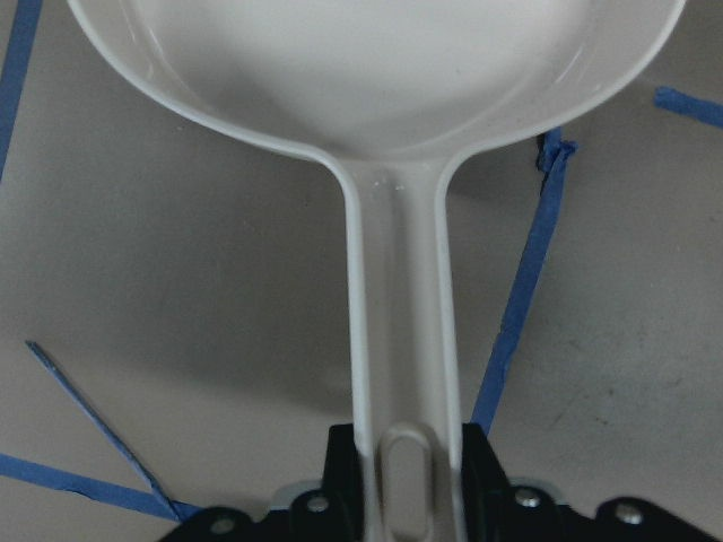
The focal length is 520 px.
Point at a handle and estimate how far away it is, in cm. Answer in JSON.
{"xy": [408, 422], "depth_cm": 14.8}
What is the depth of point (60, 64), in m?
0.223
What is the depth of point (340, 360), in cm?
23.6
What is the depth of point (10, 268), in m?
0.230
